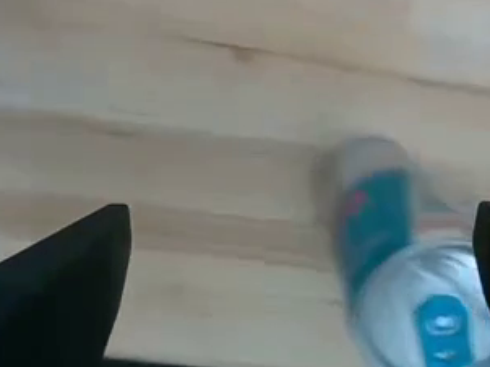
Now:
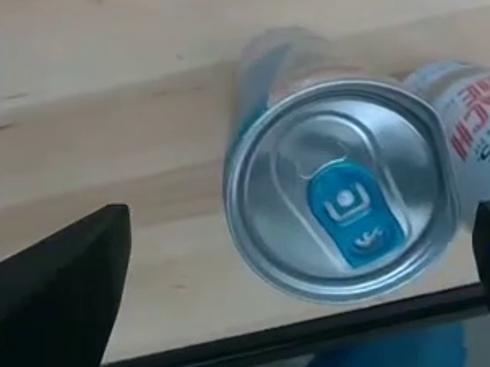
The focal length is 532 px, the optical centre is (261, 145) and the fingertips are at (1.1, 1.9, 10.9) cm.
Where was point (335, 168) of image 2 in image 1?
[442, 297]
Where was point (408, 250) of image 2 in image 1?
out of view
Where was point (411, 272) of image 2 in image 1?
out of view
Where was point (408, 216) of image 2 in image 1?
[477, 348]
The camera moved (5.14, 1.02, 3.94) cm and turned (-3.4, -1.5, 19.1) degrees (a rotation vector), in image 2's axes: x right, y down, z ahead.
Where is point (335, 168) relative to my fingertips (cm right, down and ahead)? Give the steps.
Same point in image 1: (442, 297)
Lens distortion: small
With the camera's turn undone = (442, 297) rotated by (3.4, 1.5, -19.1) degrees = (490, 196)
Disparity in x = 490 - 335 = 155 px
Pixels from centre = 490 - 261 = 229 px
Depth = (focal length * move right - pixels from centre * move ahead) / disparity = (532 * 5.14 - 229 * 3.94) / 155 = (2734.48 - 902.26) / 155 = 1832.22 / 155 = 11.8 cm
Right of the camera = (x - centre x) * depth / focal length = (335 - 261) * 11.8 / 532 = 1.6 cm
Down from the camera = (y - centre y) * depth / focal length = (168 - 145) * 11.8 / 532 = 0.5 cm
From the fingertips = (right, down, depth) - fingertips = (1.6, 0.5, 11.8) - (1.1, 1.9, 10.9) = (0.5, -1.4, 0.9) cm
If I closed now, would that point be between the fingertips? maybe
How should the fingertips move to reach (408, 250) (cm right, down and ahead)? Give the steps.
Same point in image 1: out of view, so can't triangulate
Depth ~ 12.3 cm
Right of the camera = (x - centre x) * depth / focal length = (408 - 261) * 12.3 / 532 = 3.4 cm
Down from the camera = (y - centre y) * depth / focal length = (250 - 145) * 12.3 / 532 = 2.4 cm
From the fingertips = (right, down, depth) - fingertips = (3.4, 2.4, 12.3) - (1.1, 1.9, 10.9) = (2.3, 0.5, 1.4) cm
If I closed now, would that point be between the fingertips? maybe
